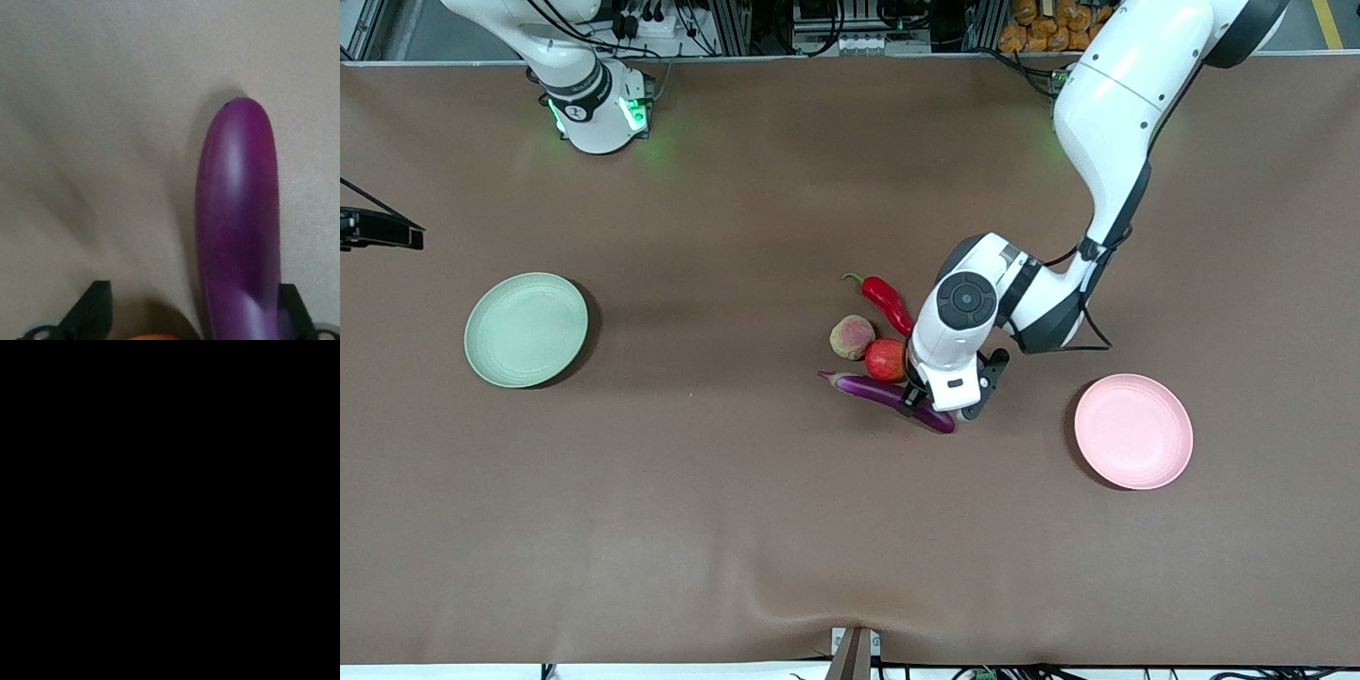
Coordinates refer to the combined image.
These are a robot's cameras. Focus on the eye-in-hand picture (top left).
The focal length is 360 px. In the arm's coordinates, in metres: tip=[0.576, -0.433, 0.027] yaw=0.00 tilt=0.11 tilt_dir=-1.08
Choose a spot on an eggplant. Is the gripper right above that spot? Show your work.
Eggplant: at (237, 226)
Spot straight below the gripper: (194, 280)
Gap right in the picture ~ 0.019 m
Gap up in the picture ~ 0.043 m
Picture right, in the arm's axes = (cos(yaw), sin(yaw)) = (cos(0.00), sin(0.00)) = (1.000, 0.000)
Picture up, in the arm's axes = (-sin(yaw), cos(yaw)) = (0.000, 1.000)
Move = gap right * picture right + gap up * picture up = 0.019 * (1.000, 0.000) + 0.043 * (0.000, 1.000) = (0.019, 0.043) m
Goal = tip + move = (0.576, -0.433) + (0.019, 0.043) = (0.595, -0.390) m
Distance to move = sqrt(0.019**2 + 0.043**2) = 0.047 m
Lined up (within 0.02 m)? 0.047 >= 0.02, so no
